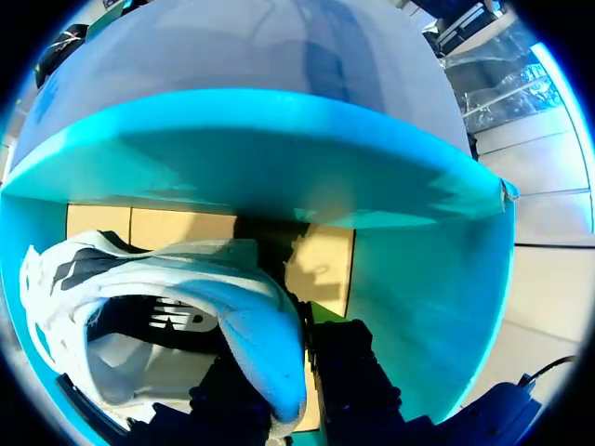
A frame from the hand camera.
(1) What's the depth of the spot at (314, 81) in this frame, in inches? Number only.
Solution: 6.9
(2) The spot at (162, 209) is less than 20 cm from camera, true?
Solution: yes
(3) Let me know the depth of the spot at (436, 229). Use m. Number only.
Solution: 0.076
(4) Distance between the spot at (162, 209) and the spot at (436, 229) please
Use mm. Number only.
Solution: 196
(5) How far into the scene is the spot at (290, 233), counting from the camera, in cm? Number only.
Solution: 16.1
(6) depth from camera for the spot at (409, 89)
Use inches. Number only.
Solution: 7.8
